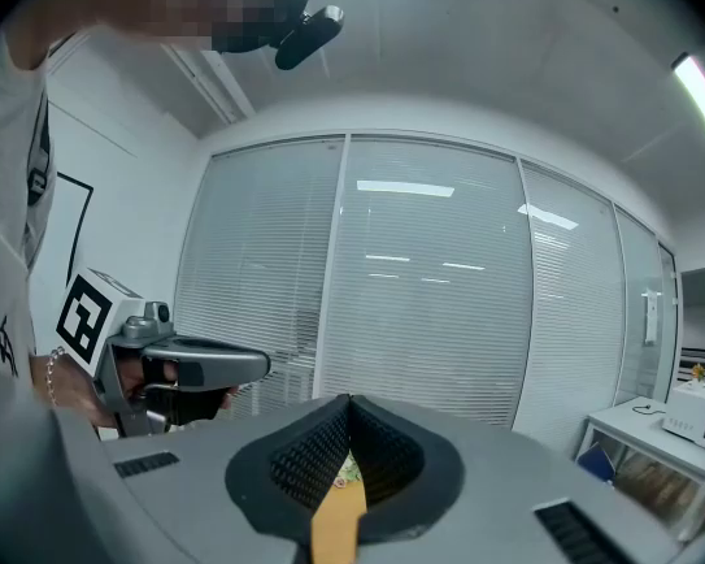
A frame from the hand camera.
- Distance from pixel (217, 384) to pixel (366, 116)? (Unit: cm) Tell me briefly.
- From pixel (366, 116) to pixel (217, 384) it is 168.3 centimetres.
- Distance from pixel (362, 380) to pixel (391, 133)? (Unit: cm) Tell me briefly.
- From pixel (391, 133) to pixel (362, 380) it is 152.6 centimetres.
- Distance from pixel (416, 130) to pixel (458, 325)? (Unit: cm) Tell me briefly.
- From pixel (458, 325) to pixel (416, 130) it is 128.1 centimetres.
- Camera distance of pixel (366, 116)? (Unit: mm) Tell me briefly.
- The estimated depth of pixel (366, 116) from the camera is 1191 millimetres.
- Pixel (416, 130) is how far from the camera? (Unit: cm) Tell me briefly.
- The camera is separated from pixel (416, 130) by 113.5 centimetres.
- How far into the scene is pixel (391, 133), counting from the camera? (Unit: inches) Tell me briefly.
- Pixel (391, 133) has a depth from the camera of 44.8 inches.
